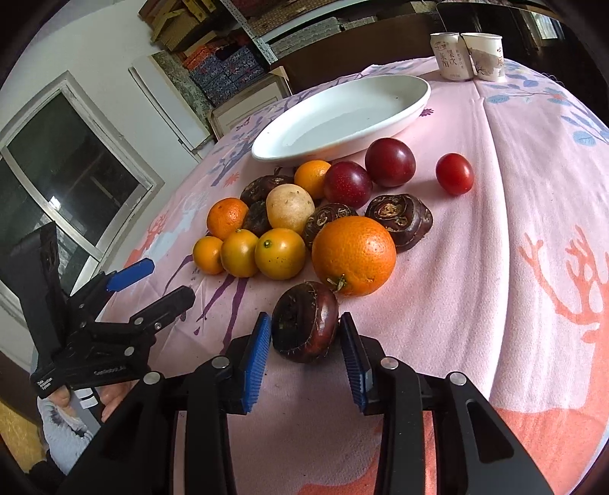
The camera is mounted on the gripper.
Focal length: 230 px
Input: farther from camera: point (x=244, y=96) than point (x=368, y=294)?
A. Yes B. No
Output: A
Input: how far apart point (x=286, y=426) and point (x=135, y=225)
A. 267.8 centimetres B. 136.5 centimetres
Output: B
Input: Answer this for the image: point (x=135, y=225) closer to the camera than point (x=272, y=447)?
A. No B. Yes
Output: A
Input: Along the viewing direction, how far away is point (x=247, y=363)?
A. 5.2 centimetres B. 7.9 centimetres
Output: B
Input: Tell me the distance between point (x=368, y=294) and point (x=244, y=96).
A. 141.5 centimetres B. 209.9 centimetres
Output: A
